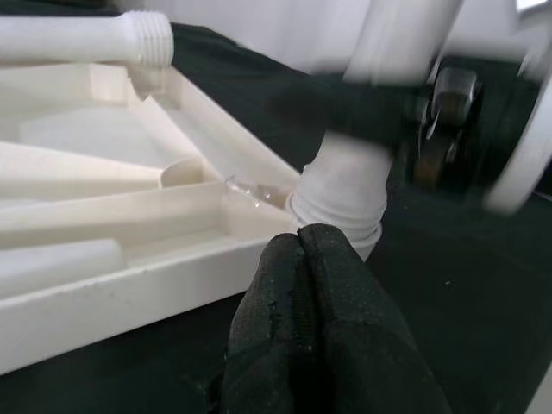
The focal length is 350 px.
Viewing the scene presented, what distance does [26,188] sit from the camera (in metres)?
0.22

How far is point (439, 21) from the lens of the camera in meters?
0.14

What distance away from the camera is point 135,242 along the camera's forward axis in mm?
209

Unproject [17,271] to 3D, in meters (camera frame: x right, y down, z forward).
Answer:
(-0.109, 0.026, 0.144)

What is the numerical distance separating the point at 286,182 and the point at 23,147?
0.16 m

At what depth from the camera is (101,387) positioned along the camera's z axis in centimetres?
15.0

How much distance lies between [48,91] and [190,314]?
0.892 feet

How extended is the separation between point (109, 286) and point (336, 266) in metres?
0.11

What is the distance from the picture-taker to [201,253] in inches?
6.44

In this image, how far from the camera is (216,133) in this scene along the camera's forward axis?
13.13 inches

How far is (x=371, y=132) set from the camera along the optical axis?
16.0 centimetres

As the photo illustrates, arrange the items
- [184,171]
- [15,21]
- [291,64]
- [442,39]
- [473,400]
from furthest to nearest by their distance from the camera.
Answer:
[291,64]
[15,21]
[184,171]
[473,400]
[442,39]

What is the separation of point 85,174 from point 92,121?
0.14 m

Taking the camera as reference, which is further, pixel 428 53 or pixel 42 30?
pixel 42 30

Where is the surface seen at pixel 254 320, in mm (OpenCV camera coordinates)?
(-5, 20, 62)

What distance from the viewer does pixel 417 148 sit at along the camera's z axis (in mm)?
152

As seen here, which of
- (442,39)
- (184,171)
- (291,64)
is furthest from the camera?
(291,64)

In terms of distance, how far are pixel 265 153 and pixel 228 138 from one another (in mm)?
64

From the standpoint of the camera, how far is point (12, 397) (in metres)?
0.14

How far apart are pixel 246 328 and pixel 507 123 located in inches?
4.81

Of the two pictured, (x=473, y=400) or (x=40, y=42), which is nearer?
(x=473, y=400)

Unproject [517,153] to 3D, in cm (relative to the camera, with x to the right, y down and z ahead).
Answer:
(8.4, -2.0, 12.6)
